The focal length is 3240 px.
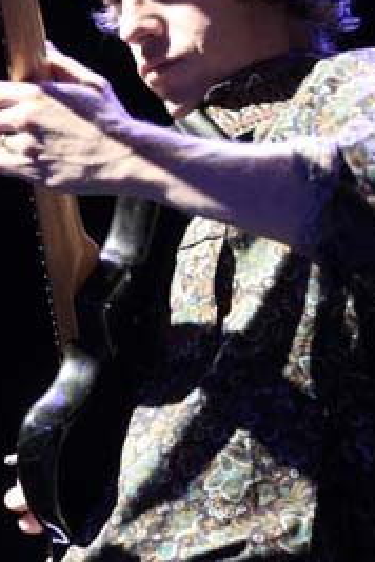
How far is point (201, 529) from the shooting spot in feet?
10.0

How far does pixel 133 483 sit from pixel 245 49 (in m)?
0.73

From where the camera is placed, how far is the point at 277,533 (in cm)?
302

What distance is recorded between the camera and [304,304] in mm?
3203

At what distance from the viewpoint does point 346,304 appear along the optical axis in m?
3.23

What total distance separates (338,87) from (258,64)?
0.35 meters

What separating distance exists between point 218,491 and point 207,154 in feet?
1.25

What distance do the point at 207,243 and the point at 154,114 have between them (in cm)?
596

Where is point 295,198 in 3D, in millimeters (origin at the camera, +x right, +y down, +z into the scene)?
(95, -72, 2847)

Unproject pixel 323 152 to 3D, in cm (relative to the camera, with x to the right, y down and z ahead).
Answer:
(12, -11, 290)

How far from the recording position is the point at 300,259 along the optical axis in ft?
10.6

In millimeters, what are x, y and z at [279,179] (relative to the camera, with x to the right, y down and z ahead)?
(80, -89, 2843)

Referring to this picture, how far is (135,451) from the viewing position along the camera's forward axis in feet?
10.6

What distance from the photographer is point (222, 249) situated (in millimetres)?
3343

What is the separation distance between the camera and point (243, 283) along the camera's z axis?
10.7 ft

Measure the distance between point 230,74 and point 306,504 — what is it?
2.45 feet

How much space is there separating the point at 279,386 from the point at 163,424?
0.14m

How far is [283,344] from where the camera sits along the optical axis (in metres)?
3.17
